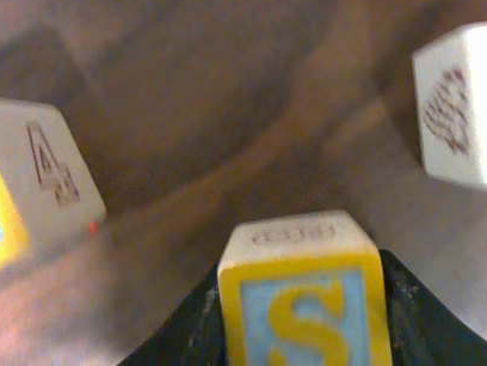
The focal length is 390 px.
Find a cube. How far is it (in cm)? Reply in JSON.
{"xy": [8, 196], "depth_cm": 6.7}
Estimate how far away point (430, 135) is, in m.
0.093
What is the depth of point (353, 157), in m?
0.101
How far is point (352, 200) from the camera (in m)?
0.102
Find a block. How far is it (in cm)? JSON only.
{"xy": [301, 280], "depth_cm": 7.0}
